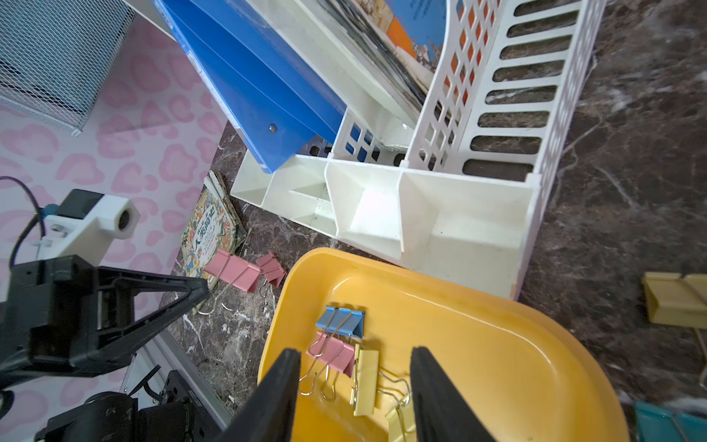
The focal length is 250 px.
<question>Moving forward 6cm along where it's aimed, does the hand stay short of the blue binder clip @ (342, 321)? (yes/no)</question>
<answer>yes</answer>
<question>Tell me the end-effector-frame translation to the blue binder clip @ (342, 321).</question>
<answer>left by 0.4in, down by 4.6in and forward by 5.1in</answer>
